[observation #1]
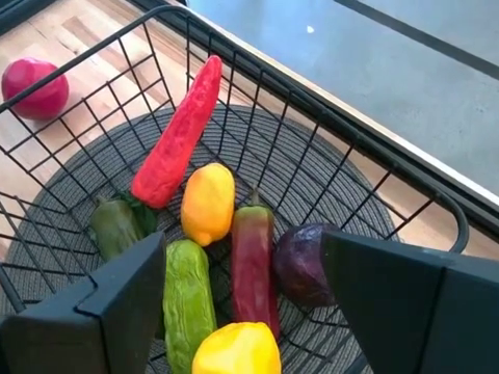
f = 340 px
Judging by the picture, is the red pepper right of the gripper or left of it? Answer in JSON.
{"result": "left"}
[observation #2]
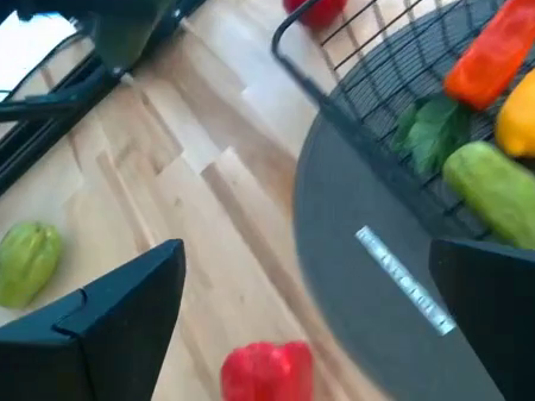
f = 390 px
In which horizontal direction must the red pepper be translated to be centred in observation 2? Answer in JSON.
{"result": "left"}
